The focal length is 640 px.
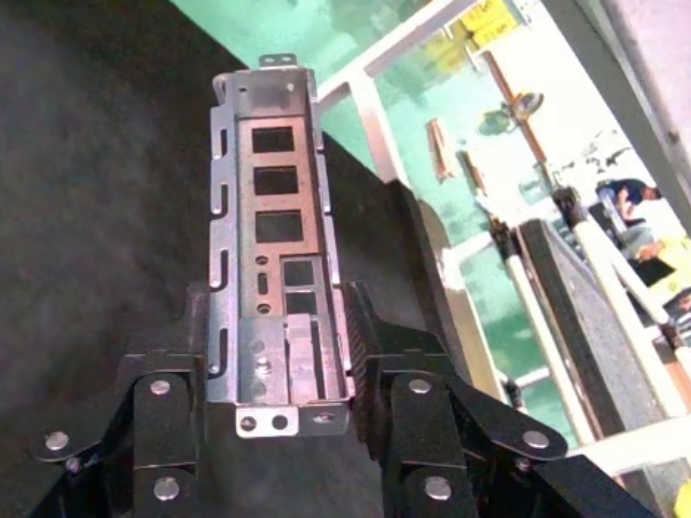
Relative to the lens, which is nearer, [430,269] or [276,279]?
[276,279]

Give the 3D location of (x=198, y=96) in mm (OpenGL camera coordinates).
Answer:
(-68, 75, -294)

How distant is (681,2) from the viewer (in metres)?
0.20

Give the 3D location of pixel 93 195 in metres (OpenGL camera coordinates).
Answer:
(-0.081, 0.021, -0.199)

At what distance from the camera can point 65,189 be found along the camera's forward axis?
0.19 metres

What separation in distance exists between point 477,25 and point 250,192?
551.9cm

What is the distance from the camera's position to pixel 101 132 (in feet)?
0.72

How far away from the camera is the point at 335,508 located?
9.11 inches

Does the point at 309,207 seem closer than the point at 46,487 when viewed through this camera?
No

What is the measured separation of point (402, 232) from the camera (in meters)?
0.45

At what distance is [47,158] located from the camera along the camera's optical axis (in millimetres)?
189

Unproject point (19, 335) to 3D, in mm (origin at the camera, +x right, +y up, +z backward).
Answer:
(-81, -19, -149)

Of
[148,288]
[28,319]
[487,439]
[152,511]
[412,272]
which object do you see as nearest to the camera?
[152,511]

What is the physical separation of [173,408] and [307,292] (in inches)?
2.54

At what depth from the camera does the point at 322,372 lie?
0.500ft

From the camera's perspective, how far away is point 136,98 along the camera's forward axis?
24.8cm

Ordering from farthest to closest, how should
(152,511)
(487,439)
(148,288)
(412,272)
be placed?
(412,272), (148,288), (487,439), (152,511)

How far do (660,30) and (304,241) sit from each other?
11.8 centimetres

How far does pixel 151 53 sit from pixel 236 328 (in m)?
0.17

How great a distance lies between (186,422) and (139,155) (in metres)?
0.15

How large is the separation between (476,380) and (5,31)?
0.31 metres

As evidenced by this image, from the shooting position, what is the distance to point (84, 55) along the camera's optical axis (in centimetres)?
23.2

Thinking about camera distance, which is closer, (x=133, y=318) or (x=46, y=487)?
(x=46, y=487)
